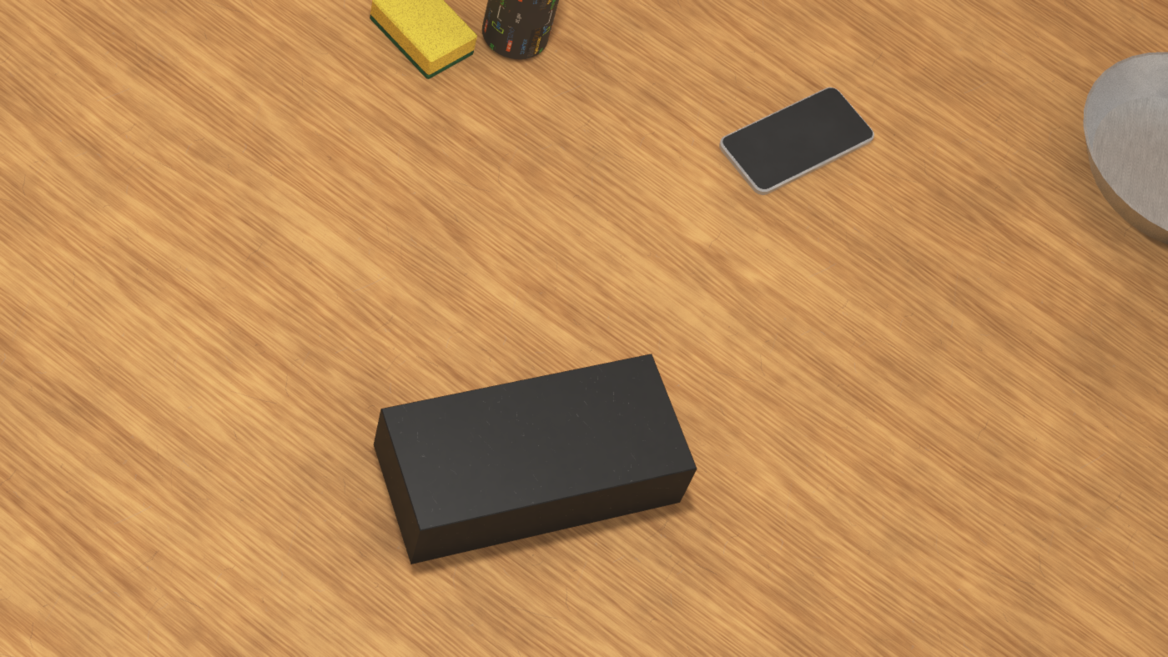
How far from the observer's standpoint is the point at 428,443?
1.647m

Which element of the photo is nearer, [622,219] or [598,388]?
[598,388]

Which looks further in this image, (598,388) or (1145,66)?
(1145,66)

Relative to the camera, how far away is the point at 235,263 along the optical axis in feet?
5.837

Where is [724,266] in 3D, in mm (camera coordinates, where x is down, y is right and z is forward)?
(-58, 132, 1877)

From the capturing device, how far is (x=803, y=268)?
1892 millimetres

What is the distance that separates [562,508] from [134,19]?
64.7cm

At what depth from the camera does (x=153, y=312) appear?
173.8cm

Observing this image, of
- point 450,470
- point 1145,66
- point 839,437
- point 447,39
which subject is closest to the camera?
point 450,470

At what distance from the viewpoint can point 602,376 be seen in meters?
1.711

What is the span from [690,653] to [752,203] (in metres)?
0.473

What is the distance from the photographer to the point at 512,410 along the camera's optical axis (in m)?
1.677

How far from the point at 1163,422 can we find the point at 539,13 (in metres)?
0.702

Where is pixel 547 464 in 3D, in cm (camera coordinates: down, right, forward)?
(11.3, -3.0, 165.7)

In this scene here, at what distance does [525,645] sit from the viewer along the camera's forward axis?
1641mm

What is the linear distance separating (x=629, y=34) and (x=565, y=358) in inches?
15.35

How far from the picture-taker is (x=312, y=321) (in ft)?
5.783
